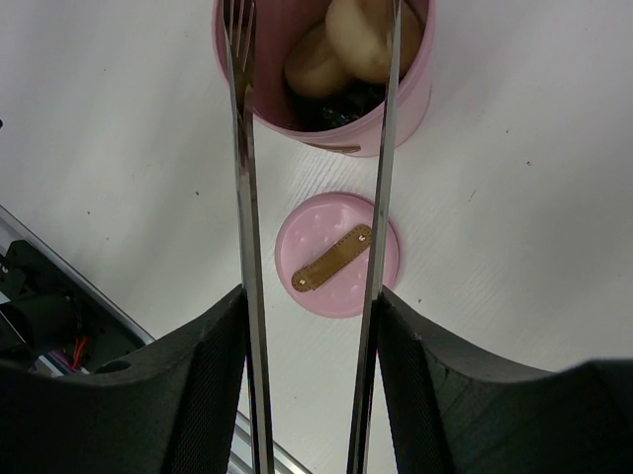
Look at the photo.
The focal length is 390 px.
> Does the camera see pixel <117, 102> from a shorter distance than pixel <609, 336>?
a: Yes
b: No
b
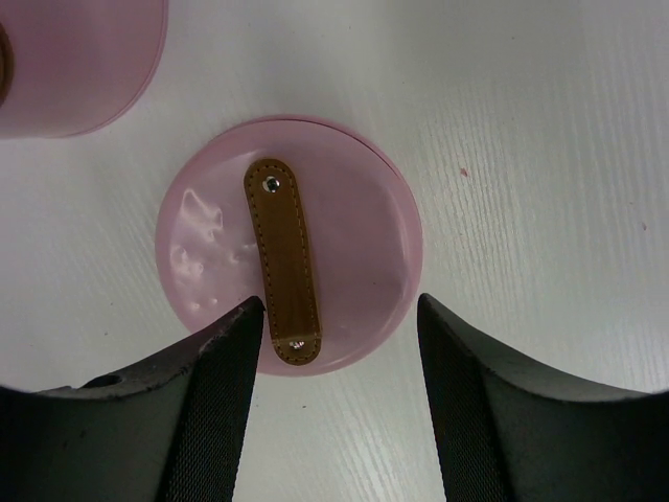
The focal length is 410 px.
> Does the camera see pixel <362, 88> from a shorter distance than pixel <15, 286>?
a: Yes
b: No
a
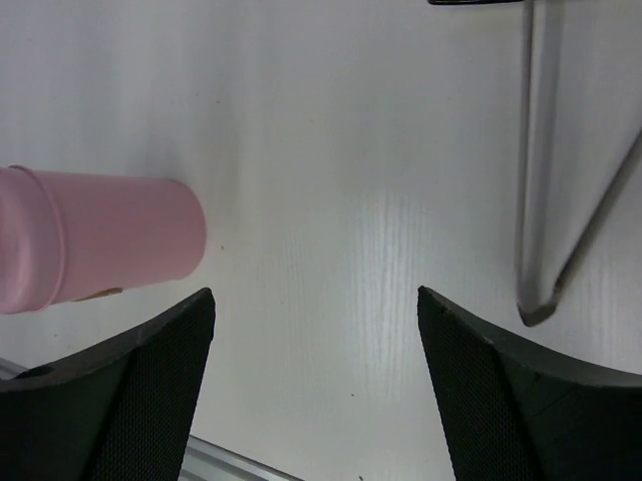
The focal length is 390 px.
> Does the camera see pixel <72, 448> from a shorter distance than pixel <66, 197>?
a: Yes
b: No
a
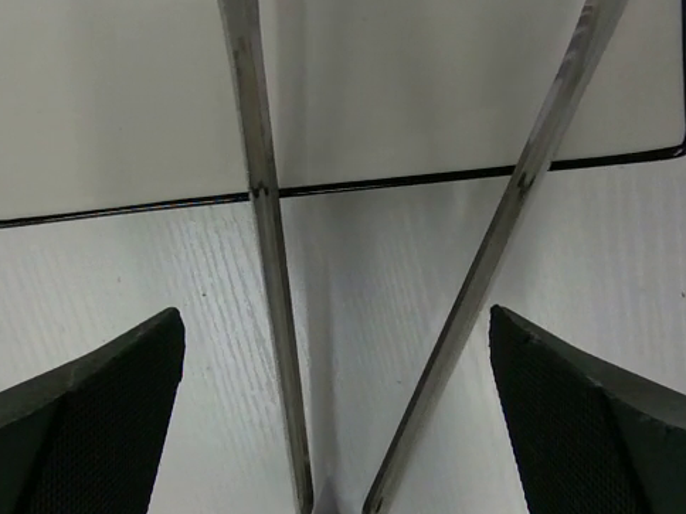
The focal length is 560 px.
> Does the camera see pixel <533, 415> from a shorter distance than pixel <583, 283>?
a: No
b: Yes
b
